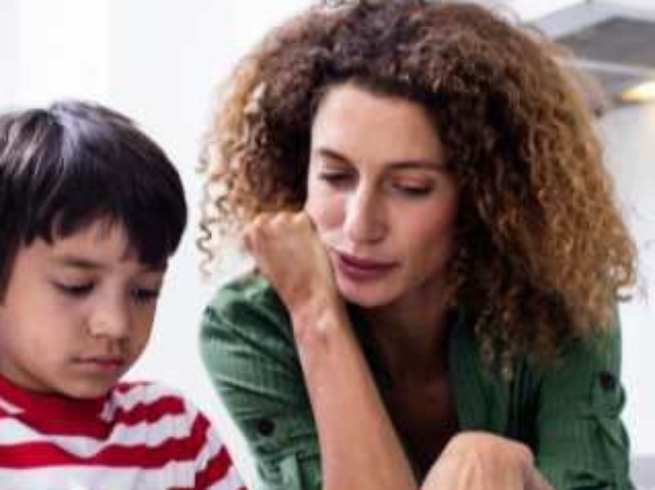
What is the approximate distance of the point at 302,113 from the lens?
133cm

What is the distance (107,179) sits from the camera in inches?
38.0

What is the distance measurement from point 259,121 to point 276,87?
0.18ft

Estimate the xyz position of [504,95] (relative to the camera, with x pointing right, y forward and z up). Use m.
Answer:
(0.20, 1.25, 0.17)

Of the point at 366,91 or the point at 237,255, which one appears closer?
the point at 366,91

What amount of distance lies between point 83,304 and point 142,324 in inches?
2.3

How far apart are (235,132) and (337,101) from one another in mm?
241

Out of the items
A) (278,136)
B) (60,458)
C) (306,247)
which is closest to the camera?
(60,458)

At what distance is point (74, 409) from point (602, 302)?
1.89ft

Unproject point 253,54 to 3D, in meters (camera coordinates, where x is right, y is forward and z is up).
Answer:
(-0.10, 1.45, 0.25)

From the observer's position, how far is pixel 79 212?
3.11ft

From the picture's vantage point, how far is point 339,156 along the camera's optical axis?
119 cm

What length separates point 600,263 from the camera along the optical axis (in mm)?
1236

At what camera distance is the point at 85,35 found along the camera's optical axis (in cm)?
276

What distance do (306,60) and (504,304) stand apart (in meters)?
0.37

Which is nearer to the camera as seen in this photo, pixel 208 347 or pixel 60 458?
pixel 60 458

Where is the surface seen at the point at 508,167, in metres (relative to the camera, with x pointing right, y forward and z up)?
(0.20, 1.25, 0.09)

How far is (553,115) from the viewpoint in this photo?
4.22 ft

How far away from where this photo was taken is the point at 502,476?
80cm

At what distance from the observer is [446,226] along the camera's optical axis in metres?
1.22

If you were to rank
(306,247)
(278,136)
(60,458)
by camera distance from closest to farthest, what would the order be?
(60,458), (306,247), (278,136)

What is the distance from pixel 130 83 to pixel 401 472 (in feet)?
5.90

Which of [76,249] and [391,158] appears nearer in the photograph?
[76,249]
